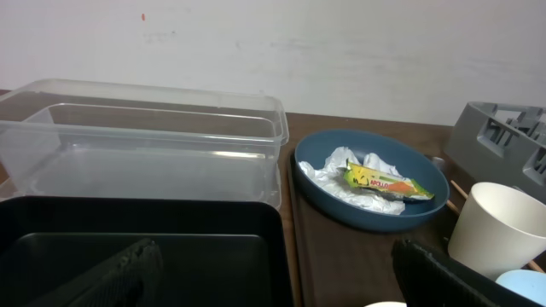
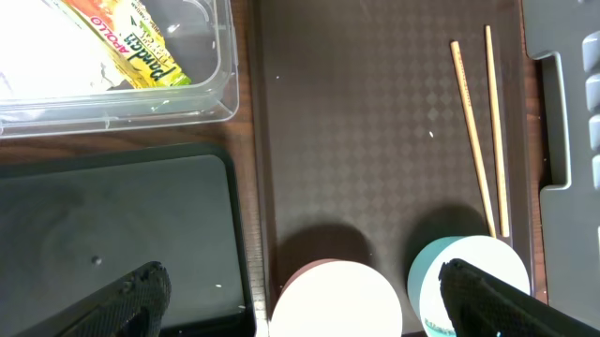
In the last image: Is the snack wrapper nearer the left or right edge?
Left

